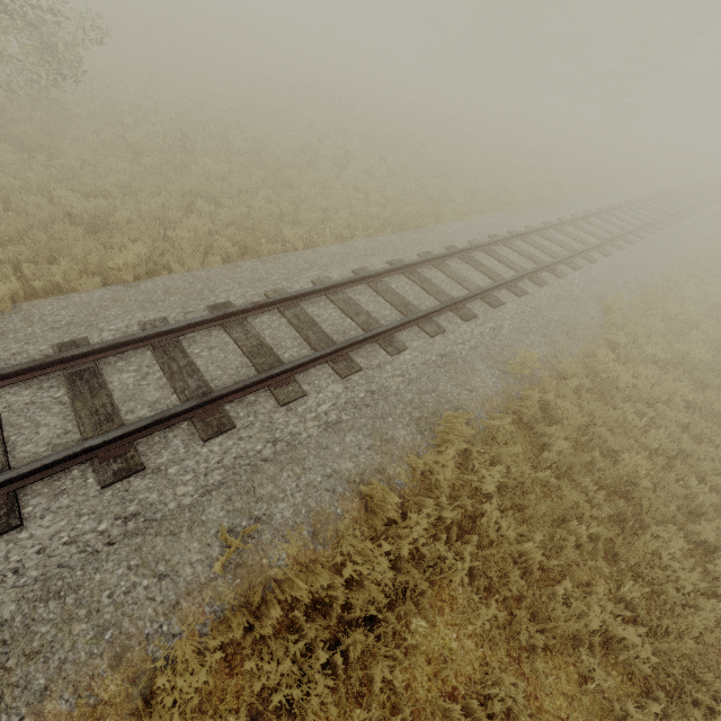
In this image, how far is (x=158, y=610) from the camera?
11.1ft

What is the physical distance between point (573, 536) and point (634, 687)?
159 cm

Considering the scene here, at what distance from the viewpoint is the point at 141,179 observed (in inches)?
423

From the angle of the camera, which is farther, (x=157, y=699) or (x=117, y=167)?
(x=117, y=167)

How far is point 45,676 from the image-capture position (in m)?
2.93

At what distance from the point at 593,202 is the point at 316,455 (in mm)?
19079

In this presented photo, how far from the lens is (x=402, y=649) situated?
12.4 feet

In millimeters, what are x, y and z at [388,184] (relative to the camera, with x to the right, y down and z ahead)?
(1038, -6633, 13562)

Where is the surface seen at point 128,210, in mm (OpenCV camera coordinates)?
(-5383, -3497, 8383)

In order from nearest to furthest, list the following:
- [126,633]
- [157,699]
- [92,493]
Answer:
[157,699], [126,633], [92,493]

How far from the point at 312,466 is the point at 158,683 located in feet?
7.79

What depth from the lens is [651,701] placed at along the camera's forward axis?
3834mm

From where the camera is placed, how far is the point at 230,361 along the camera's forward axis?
5.49 meters

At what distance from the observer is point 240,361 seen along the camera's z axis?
553 centimetres

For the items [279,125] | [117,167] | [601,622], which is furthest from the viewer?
[279,125]

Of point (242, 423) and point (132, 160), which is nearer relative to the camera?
point (242, 423)

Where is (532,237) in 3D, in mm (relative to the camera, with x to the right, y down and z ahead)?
(5607, -4026, 11766)

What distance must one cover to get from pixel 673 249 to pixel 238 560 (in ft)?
60.2

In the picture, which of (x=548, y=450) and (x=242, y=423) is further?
(x=548, y=450)

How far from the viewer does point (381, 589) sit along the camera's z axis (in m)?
3.92

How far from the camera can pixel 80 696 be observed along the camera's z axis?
9.73 feet

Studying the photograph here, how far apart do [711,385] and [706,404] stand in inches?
43.8

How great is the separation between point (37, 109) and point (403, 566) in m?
16.7
